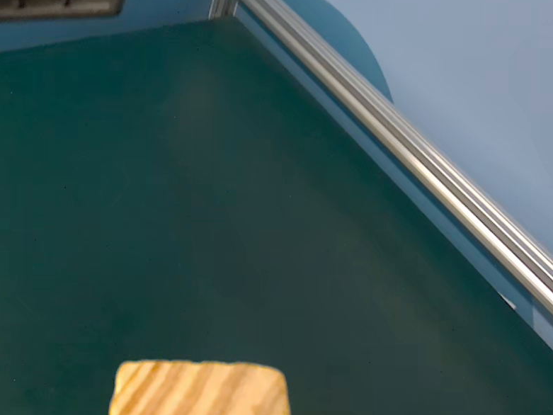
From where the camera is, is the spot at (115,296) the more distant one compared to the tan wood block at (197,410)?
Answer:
Yes.
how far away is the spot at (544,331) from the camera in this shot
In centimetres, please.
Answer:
62.6 centimetres.
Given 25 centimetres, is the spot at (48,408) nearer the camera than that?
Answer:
No.
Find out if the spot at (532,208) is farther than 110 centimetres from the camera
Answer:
No.
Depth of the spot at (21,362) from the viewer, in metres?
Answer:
0.382 metres.
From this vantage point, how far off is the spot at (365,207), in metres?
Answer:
0.666 metres.
